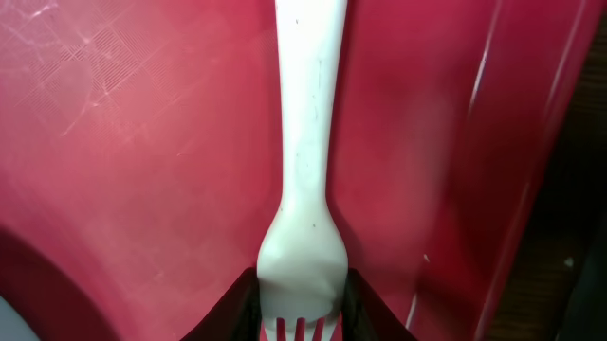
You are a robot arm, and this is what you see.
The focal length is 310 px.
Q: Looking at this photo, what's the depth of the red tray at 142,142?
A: 0.090 m
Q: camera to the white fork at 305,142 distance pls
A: 0.080 m
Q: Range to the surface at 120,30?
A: 0.083 m
